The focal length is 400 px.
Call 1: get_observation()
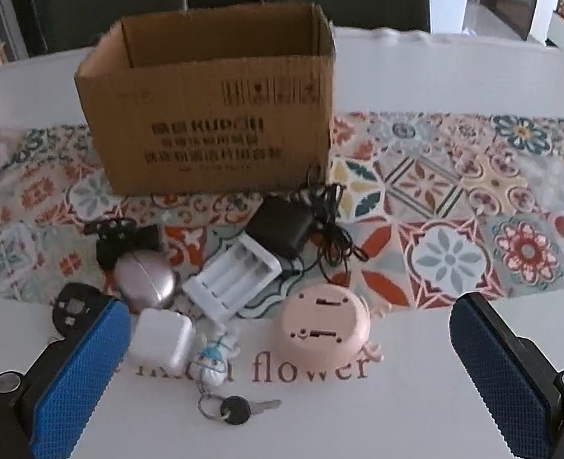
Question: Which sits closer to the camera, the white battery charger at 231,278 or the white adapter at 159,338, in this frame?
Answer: white adapter

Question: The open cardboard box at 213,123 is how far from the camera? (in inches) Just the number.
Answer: 13.0

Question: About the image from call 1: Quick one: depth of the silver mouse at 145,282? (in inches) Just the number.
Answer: 12.2

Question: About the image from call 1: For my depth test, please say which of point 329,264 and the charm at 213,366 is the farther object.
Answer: point 329,264

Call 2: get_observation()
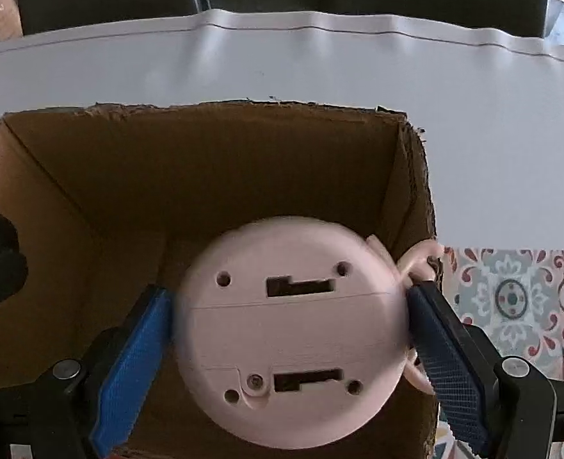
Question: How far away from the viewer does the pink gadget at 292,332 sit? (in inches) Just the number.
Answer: 3.9

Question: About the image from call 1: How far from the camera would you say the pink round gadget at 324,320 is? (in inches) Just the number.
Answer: 10.9

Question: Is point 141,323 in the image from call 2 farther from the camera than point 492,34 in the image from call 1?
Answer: no

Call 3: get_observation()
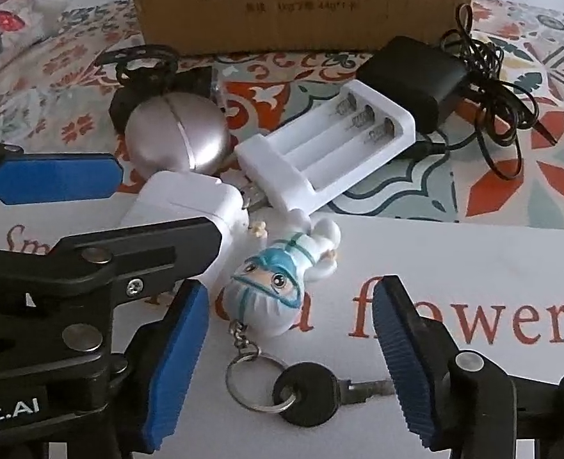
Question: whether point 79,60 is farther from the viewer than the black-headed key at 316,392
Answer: yes

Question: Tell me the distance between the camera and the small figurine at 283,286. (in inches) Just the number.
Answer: 5.0

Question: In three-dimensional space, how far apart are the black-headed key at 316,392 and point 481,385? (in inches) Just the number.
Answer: 2.5

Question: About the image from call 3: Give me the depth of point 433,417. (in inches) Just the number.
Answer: 2.7

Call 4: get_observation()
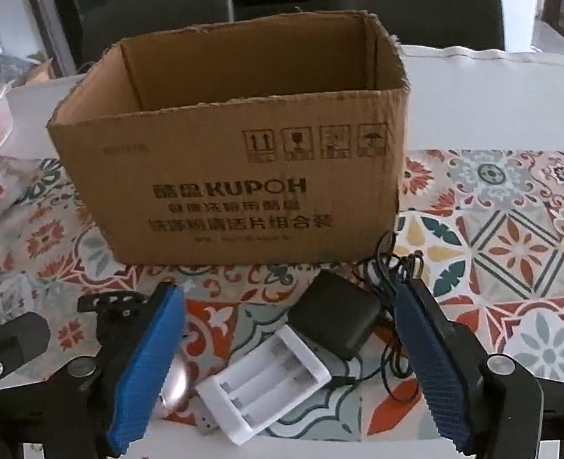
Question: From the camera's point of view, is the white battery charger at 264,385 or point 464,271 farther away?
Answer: point 464,271

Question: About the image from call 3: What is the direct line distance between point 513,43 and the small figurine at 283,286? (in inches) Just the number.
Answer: 10.7

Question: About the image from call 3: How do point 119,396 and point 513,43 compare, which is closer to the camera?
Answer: point 119,396

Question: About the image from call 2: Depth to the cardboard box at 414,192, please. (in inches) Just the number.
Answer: 6.0

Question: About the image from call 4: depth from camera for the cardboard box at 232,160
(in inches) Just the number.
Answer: 9.2

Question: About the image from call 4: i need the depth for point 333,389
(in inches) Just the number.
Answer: 9.4

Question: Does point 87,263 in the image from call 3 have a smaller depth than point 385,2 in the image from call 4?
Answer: yes

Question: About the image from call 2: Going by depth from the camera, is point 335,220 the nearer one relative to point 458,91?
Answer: yes

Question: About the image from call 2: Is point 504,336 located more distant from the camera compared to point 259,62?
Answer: no

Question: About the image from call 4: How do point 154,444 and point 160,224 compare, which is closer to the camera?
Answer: point 154,444

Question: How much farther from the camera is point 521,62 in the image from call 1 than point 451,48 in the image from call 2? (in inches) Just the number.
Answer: 8.8

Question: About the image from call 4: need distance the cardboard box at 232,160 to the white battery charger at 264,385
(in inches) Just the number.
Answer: 5.6

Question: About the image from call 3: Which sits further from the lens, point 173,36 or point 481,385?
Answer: point 173,36

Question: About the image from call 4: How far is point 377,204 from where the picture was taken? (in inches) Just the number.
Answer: 10.0

